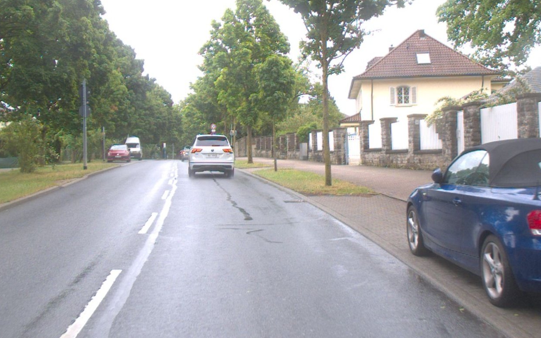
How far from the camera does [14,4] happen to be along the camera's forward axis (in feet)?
80.7

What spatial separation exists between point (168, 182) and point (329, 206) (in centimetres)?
918

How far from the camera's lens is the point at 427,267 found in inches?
328

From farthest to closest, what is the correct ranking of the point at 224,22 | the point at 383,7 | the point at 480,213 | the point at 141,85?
the point at 141,85
the point at 224,22
the point at 383,7
the point at 480,213

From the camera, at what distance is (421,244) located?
8856mm

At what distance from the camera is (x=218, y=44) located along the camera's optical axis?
1542 inches

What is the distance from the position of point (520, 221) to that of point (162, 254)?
198 inches

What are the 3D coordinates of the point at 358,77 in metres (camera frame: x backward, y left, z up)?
(-59.08, -7.40, 7.30)

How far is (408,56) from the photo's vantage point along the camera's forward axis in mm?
60716

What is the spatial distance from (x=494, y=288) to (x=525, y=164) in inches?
44.1

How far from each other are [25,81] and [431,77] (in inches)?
1568

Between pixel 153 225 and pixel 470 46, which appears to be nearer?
pixel 153 225

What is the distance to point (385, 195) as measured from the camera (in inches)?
684

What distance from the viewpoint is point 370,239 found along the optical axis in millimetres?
10565

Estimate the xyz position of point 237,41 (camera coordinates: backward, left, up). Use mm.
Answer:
(-38859, 1838, 6725)

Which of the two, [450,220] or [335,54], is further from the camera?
[335,54]

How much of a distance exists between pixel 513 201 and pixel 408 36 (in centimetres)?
5841

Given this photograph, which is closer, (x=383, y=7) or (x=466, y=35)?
(x=383, y=7)

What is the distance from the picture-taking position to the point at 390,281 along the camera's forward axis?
7609 mm

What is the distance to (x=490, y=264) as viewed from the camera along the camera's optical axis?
6591 mm

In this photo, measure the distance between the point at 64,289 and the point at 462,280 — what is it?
13.5ft

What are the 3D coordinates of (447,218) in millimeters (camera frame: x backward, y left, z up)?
(-7783, -1930, -516)

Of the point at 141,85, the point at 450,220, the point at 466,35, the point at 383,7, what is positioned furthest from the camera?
the point at 141,85
